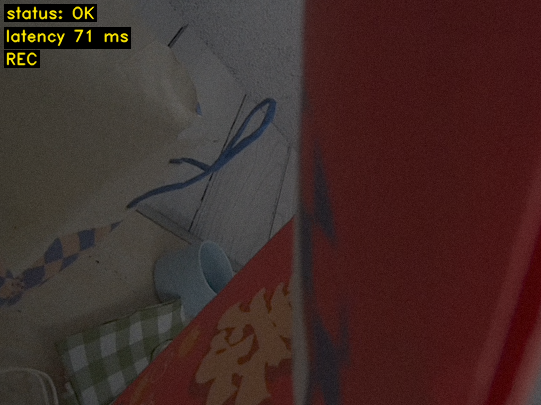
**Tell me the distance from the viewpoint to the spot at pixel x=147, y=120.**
47.7cm.

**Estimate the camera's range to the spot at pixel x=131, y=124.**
48.2cm.

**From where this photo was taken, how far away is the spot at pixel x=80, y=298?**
59.8cm.

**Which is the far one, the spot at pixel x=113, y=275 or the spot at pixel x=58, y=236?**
The spot at pixel x=113, y=275.

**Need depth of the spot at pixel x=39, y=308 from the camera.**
54.5cm.

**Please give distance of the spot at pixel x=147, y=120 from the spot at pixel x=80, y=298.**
25.1cm.

